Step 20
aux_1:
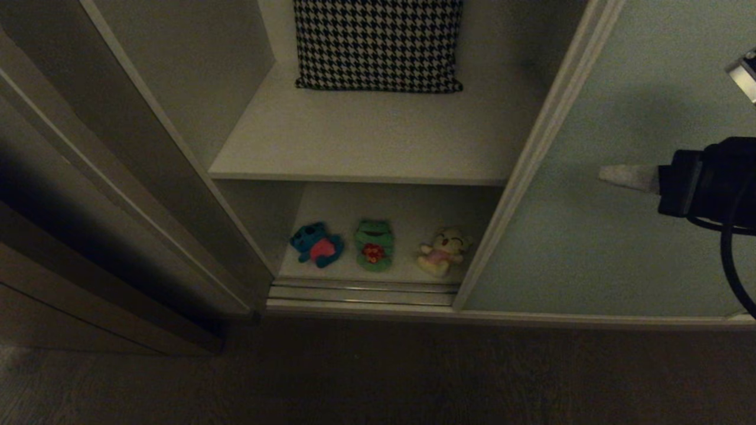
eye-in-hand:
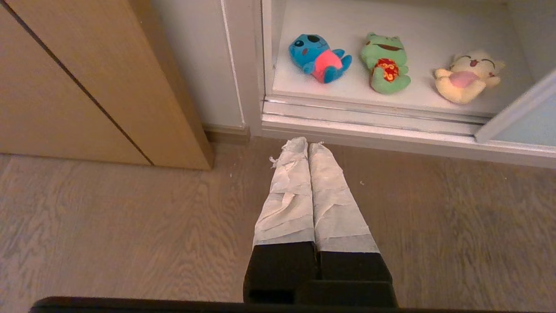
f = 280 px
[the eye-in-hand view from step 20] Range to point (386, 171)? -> 81.2 cm
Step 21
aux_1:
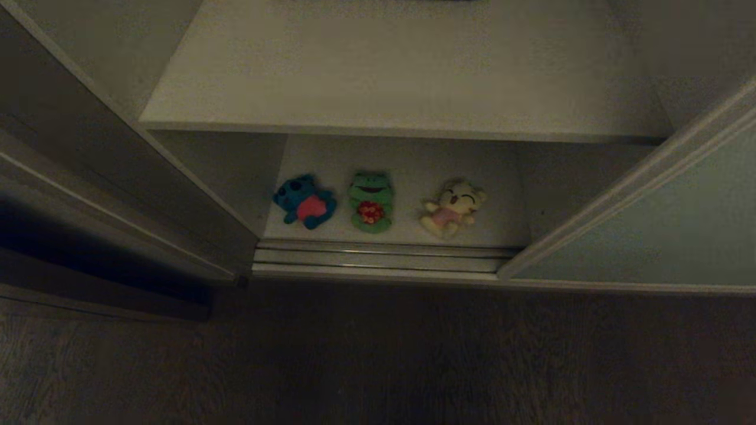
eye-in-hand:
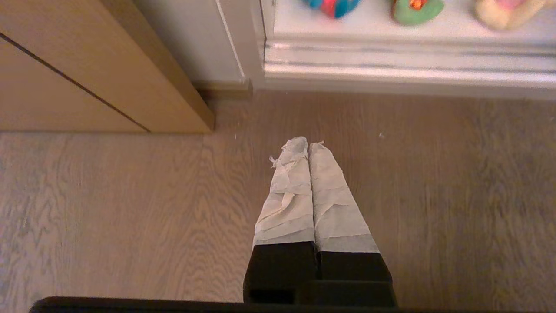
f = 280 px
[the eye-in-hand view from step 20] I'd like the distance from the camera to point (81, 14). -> 33.9 cm
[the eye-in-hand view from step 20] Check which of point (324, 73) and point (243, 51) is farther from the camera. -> point (324, 73)
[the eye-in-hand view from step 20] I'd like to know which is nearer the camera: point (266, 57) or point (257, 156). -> point (266, 57)
